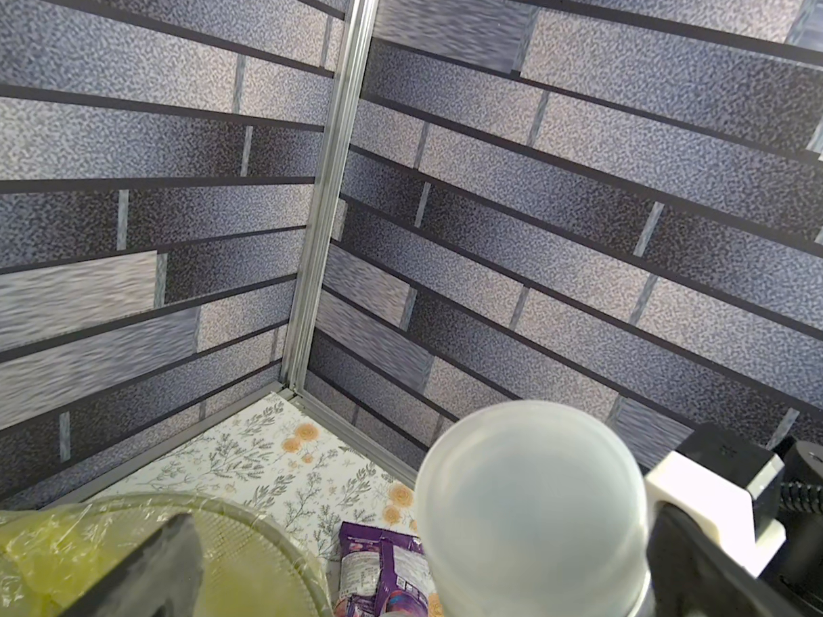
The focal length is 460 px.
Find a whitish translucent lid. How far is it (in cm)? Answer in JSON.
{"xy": [530, 492], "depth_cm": 10.2}
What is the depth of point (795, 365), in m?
0.544
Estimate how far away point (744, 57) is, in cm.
51.5
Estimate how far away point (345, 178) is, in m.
0.813
